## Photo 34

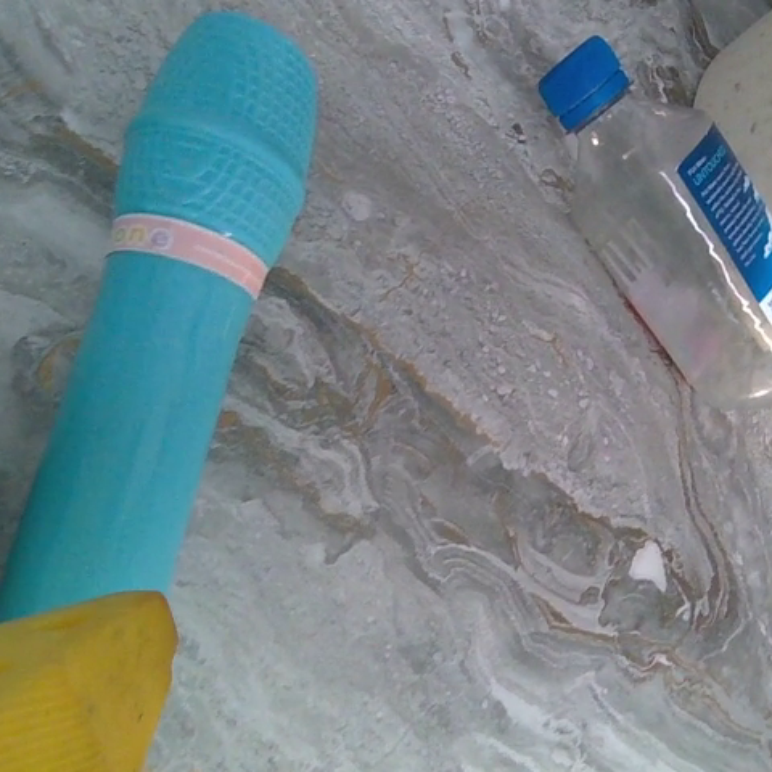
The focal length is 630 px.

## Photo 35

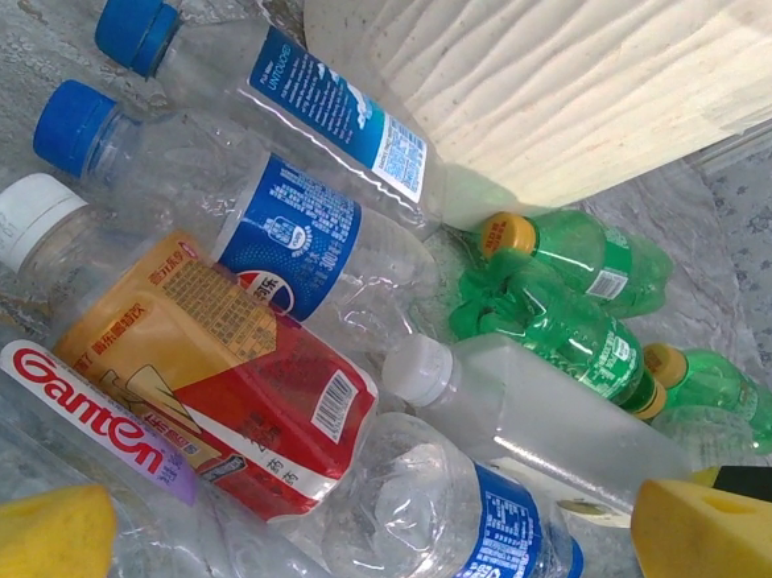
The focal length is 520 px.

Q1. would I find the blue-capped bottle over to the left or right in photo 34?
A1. right

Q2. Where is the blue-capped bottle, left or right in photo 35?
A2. left

